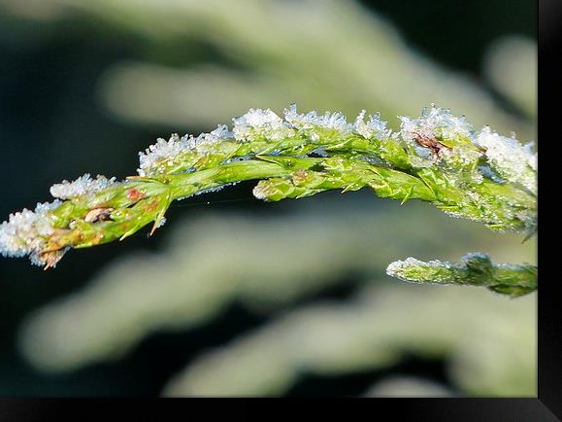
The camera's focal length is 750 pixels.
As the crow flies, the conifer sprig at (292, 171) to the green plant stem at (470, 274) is 1.8 centimeters.
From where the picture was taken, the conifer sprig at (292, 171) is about 6.4 centimeters away.
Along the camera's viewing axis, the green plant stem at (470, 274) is 6.6 centimeters out.
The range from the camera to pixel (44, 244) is 6.4 centimeters.
